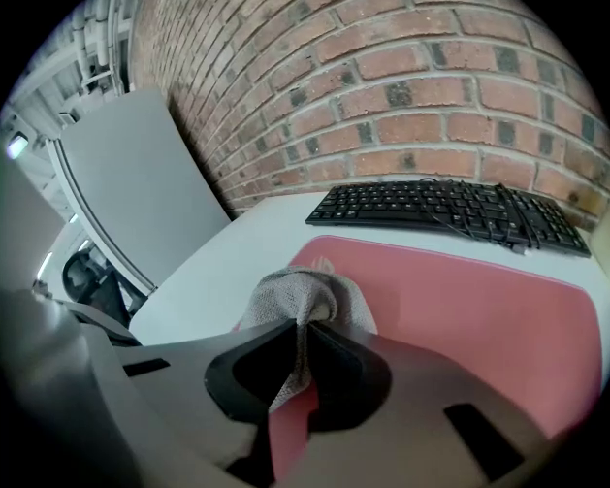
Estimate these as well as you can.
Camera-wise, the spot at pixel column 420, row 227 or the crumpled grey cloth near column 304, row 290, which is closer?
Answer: crumpled grey cloth near column 304, row 290
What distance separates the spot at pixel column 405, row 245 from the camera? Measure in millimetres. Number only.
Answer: 144
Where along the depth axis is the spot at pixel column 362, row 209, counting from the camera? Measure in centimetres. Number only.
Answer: 19.7
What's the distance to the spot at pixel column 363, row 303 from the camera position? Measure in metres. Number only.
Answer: 0.107
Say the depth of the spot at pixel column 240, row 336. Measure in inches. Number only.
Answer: 2.8
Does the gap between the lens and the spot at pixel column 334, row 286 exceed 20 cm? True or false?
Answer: False
